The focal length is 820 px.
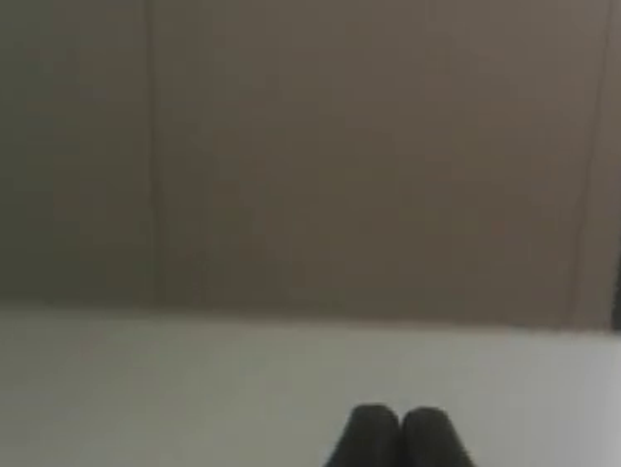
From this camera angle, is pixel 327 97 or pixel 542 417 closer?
pixel 542 417

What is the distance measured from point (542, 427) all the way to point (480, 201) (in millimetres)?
390

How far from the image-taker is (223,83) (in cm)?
88.8

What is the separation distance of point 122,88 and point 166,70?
0.051 m

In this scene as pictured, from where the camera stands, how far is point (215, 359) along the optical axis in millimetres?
692

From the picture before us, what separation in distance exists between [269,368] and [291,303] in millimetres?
287

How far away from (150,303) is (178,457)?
425mm

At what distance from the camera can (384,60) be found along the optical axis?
2.895 feet

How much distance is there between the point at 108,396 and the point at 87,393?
0.018 m

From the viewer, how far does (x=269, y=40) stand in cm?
87.5

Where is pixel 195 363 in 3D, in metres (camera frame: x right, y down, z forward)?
(-0.095, 0.107, 0.689)

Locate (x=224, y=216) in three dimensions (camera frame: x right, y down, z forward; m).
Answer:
(-0.095, -0.018, 0.931)

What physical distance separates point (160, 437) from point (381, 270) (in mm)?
428

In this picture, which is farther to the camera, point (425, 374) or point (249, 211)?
point (249, 211)

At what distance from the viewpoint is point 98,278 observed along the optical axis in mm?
955

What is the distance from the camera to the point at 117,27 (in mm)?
871

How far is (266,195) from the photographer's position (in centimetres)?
92.3

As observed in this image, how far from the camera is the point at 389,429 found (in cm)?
10.6

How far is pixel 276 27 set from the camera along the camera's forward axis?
0.871m

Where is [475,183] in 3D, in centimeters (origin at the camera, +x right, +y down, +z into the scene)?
(18.8, -5.7, 92.1)
